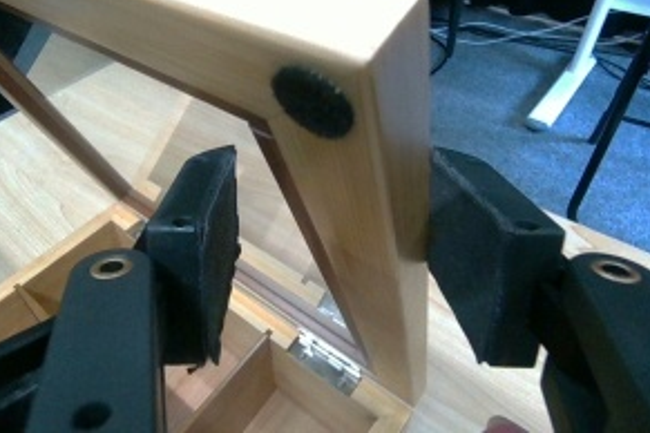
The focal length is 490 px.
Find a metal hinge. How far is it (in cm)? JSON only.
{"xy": [340, 371], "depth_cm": 24.0}
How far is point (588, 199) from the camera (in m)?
1.18
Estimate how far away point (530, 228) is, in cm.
7.1
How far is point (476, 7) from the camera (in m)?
1.91
